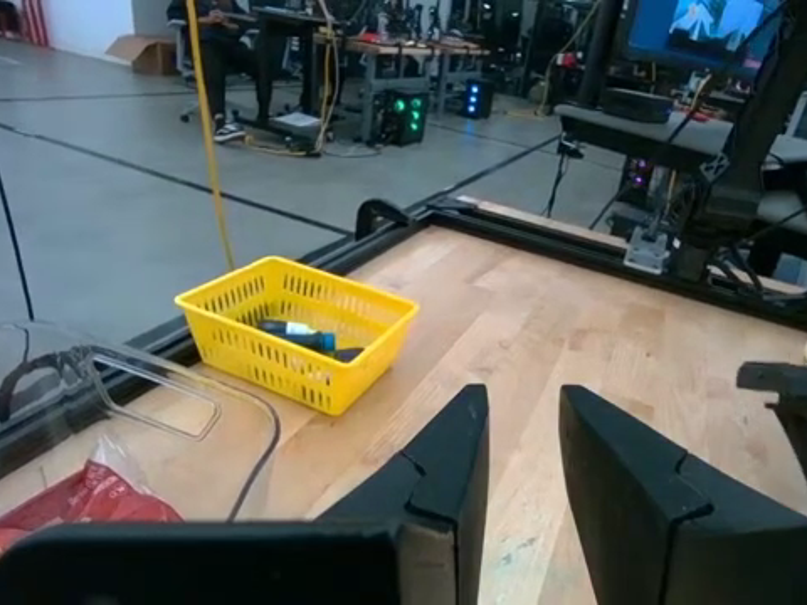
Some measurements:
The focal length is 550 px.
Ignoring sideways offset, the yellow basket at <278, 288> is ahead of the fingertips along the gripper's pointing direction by 366 mm.
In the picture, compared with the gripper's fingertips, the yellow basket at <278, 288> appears higher.
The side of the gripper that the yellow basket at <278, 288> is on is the left.
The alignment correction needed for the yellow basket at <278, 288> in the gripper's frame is 185 mm left and 93 mm down.
